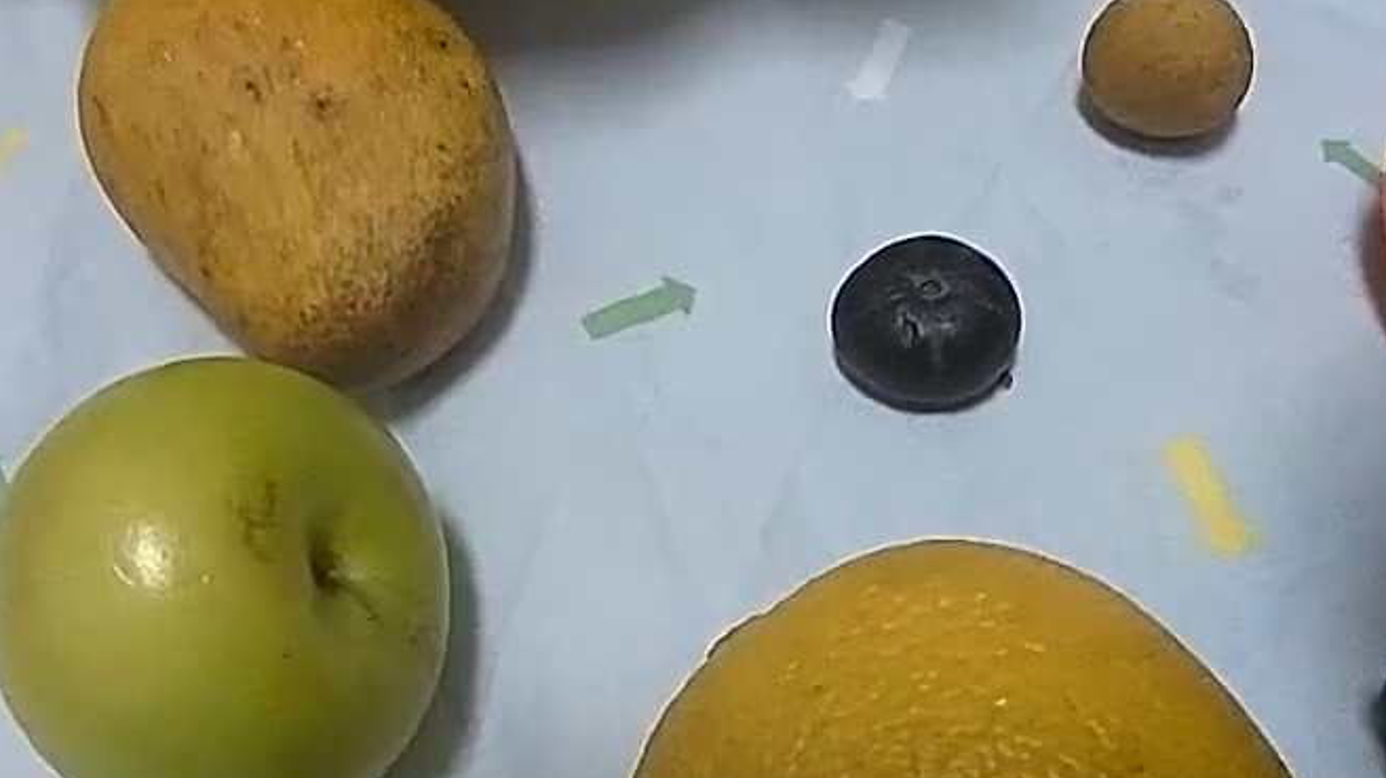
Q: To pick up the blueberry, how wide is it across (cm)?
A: Approximately 2.1 centimeters.
